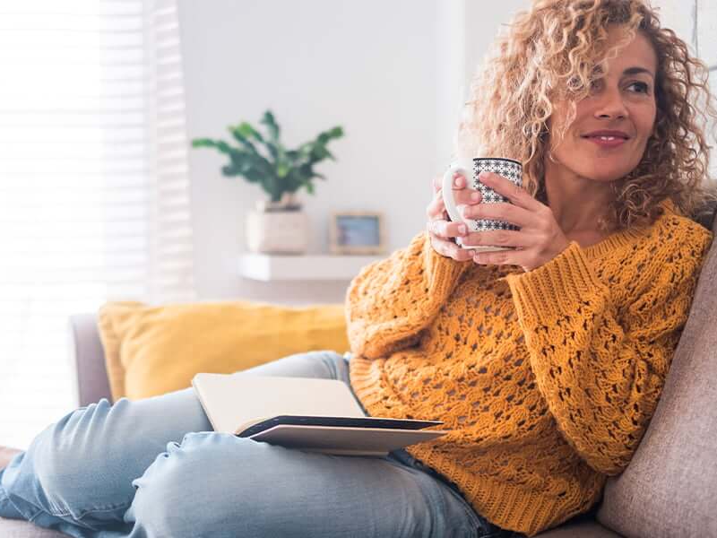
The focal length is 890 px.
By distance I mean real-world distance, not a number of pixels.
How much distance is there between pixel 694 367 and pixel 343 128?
7.19 ft

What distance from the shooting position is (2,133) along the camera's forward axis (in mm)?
2625

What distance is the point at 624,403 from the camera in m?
1.17

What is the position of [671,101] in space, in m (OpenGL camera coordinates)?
(0.48, 0.26, -1.38)

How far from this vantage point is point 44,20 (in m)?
2.67

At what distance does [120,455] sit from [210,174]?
6.20 ft

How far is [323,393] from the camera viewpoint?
1.36m

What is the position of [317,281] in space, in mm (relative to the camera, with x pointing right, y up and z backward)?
(-144, -43, -3148)

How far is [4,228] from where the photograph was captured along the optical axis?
2623 mm

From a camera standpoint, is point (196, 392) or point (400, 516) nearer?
point (400, 516)

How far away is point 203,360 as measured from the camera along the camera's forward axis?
1749 mm

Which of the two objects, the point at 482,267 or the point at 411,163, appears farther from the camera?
the point at 411,163

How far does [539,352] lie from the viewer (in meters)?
1.16

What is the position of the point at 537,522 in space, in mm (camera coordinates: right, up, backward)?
(242, -343, -1216)

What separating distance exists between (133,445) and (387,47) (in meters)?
2.21

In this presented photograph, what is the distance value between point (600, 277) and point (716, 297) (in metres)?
0.15

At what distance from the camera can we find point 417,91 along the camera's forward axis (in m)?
3.22

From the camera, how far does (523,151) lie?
1.37m

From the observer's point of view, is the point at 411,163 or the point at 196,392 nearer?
the point at 196,392

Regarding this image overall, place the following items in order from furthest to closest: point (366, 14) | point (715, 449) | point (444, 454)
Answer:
point (366, 14) > point (444, 454) > point (715, 449)

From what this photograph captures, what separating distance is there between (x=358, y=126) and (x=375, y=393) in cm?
196

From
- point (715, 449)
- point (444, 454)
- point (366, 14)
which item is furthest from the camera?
point (366, 14)

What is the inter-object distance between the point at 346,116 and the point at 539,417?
2099mm
